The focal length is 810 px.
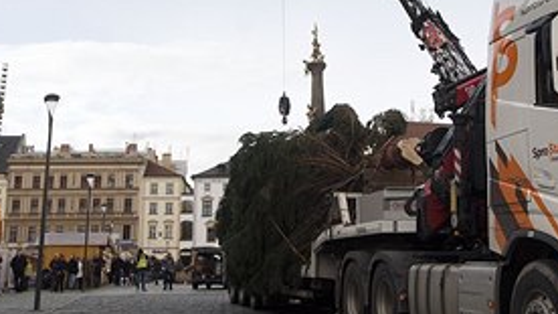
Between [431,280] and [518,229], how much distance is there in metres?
2.22

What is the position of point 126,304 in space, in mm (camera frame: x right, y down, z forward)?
(-3920, 3774, 21645)

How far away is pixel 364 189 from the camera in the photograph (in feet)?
40.9

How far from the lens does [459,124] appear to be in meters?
8.75

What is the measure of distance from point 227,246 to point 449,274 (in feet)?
23.5

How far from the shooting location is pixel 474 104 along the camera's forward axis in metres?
8.44

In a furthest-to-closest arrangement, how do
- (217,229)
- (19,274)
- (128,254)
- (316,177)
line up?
(128,254), (19,274), (217,229), (316,177)

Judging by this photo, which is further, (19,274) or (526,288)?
(19,274)

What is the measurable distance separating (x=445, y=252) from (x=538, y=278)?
2.84 metres

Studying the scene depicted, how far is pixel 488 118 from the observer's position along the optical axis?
776 cm

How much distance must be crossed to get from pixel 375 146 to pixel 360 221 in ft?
6.31

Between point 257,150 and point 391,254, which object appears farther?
point 257,150

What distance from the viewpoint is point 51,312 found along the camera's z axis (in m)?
18.3

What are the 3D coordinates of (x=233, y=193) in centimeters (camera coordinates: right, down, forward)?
(-80, 64, 1473)

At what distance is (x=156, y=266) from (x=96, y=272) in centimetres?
967

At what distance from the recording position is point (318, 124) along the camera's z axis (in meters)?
14.2

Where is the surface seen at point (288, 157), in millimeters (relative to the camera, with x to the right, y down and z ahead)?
(163, -11, 13605)

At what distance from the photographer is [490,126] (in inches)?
303

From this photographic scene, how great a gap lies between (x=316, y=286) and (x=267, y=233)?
121 centimetres

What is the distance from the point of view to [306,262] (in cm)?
1335

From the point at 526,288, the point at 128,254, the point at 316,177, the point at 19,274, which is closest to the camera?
the point at 526,288

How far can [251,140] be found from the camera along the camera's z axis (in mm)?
14762

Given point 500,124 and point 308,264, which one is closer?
point 500,124
